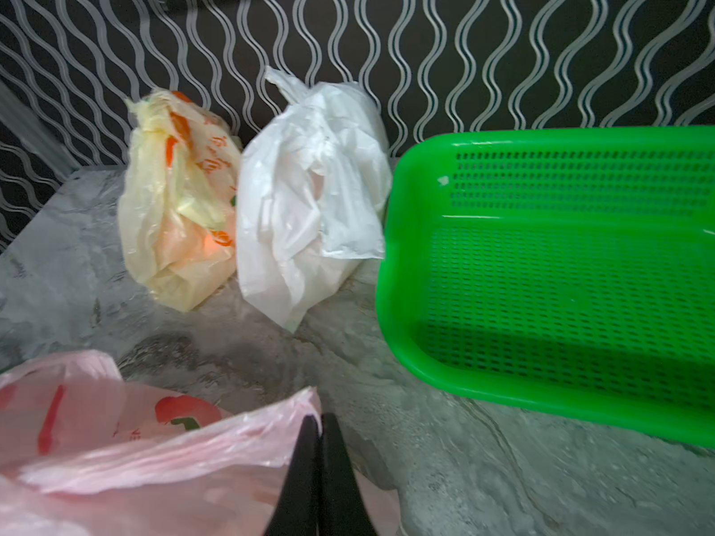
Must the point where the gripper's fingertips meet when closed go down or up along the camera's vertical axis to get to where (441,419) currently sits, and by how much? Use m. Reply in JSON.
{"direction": "down", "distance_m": 0.086}

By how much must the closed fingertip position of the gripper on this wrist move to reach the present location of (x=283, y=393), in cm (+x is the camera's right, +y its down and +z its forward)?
(-7.1, 7.7, 22.4)

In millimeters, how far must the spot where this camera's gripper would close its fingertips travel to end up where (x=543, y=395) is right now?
178

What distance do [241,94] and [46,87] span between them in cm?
39.4

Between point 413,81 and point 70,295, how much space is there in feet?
1.946

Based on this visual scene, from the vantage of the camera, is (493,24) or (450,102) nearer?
(493,24)

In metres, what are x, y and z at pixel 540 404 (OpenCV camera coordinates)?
(0.115, 0.082, 0.210)

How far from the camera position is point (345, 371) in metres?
0.329

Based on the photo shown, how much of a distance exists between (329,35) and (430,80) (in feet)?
0.501

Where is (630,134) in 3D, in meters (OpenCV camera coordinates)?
(0.278, -0.129, 0.345)

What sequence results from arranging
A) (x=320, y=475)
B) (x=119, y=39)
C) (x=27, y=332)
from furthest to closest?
(x=119, y=39)
(x=27, y=332)
(x=320, y=475)

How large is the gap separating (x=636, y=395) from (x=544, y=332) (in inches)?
3.06

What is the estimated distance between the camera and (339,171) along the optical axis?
24.9 cm

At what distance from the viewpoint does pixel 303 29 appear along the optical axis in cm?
39.8

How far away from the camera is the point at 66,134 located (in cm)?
56.7

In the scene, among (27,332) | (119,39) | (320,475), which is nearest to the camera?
(320,475)

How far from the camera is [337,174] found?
24.9 centimetres

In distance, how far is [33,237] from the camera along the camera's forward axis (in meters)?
0.485

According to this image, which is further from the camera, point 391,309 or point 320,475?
point 391,309

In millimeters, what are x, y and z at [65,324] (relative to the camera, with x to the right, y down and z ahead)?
(-416, 76, 380)

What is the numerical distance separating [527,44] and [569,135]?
0.462ft

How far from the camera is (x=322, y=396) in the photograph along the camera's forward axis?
31.6cm

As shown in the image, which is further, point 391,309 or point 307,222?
point 307,222

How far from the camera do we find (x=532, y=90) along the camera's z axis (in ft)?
1.460

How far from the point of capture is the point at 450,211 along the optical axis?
406mm

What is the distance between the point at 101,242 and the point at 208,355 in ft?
1.031

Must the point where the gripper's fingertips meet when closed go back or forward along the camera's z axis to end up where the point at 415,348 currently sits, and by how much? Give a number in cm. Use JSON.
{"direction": "forward", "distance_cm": 14.4}
